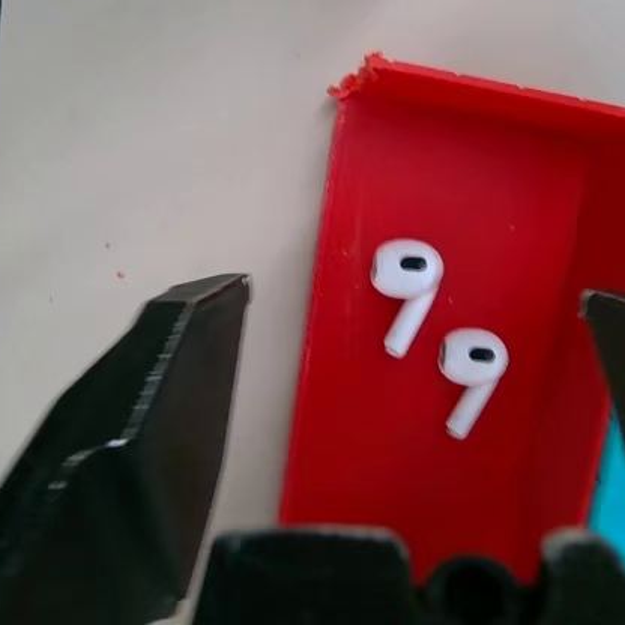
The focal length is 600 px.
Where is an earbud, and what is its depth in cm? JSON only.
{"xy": [472, 358], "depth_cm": 16.7}
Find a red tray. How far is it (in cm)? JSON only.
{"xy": [442, 147], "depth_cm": 16.4}
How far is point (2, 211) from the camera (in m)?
0.152
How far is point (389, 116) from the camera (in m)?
0.161
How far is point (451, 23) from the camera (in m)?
0.162
